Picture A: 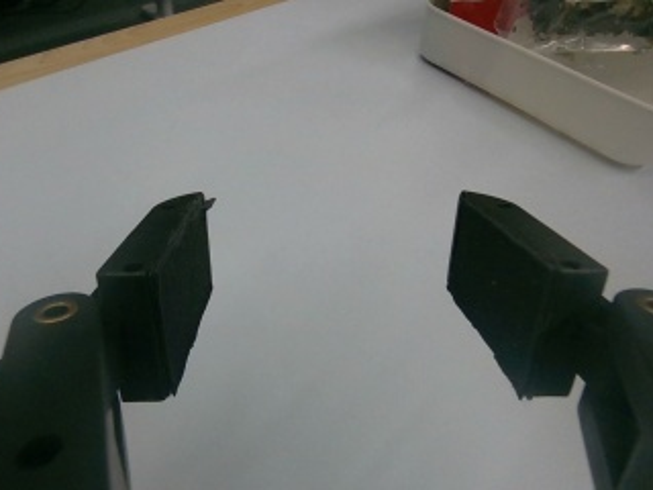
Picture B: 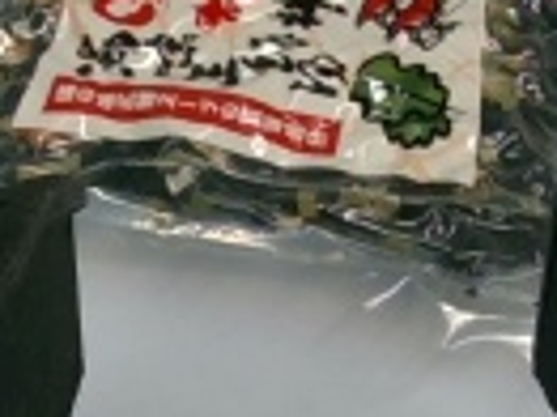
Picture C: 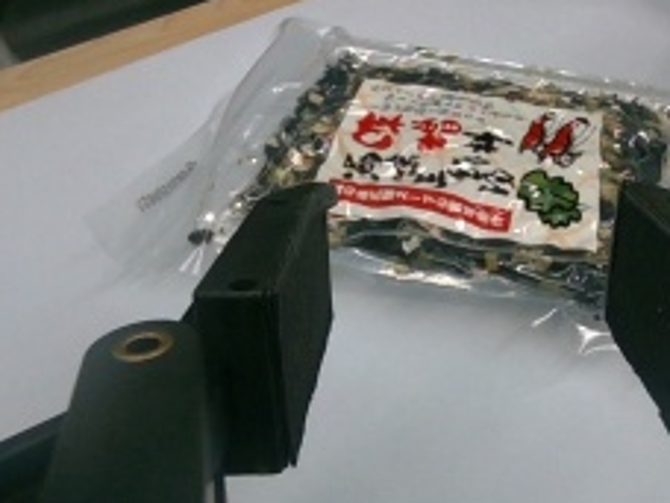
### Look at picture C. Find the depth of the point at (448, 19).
15.6 inches

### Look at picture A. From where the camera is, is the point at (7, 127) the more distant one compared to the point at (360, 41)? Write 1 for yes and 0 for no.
0

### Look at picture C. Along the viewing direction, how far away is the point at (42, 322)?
10.0 inches

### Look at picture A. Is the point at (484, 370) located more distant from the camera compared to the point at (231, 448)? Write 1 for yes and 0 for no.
1

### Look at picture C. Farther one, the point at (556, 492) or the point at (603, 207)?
the point at (603, 207)

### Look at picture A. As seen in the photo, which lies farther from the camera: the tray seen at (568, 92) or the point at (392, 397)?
the tray seen at (568, 92)

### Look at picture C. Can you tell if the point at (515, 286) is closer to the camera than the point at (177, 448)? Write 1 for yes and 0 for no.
0

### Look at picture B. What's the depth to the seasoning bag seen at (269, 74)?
9.9 inches

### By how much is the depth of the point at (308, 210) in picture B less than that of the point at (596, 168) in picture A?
4.6 inches

